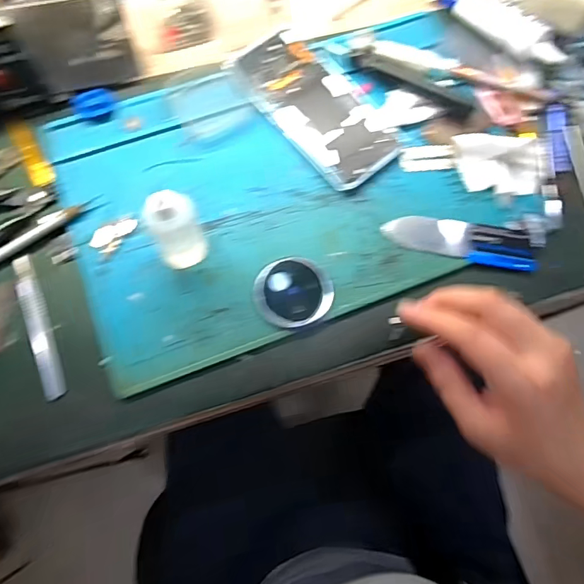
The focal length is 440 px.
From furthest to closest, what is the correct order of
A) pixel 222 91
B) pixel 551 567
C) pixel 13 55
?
pixel 551 567 > pixel 222 91 > pixel 13 55

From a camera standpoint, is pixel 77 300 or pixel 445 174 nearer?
pixel 77 300

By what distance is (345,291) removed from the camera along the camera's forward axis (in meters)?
0.35

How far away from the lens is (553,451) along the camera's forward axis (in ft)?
0.86

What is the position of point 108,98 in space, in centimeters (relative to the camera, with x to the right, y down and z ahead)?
(-16.0, -16.9, 38.5)

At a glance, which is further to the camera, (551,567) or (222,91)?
(551,567)

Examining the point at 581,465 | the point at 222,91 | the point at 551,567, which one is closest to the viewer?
the point at 581,465

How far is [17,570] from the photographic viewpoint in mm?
549

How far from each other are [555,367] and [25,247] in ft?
1.27

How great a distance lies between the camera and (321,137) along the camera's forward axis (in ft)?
1.25

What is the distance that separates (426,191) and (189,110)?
21.8cm

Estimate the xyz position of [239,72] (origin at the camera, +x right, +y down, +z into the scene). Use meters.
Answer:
(-0.047, -0.195, 0.394)

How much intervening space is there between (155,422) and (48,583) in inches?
16.82

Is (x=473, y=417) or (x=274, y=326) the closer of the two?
(x=473, y=417)

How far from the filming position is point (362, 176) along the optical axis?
0.37m

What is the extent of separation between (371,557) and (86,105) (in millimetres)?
519

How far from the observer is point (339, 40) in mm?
409

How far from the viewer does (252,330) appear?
34.1 cm

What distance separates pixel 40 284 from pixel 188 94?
20.3cm

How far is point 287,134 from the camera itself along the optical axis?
37.8 centimetres

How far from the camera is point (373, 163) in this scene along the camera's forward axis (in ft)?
1.24

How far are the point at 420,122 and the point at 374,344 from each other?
205mm

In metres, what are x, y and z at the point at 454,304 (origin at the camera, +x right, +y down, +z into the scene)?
(0.102, 0.008, 0.277)
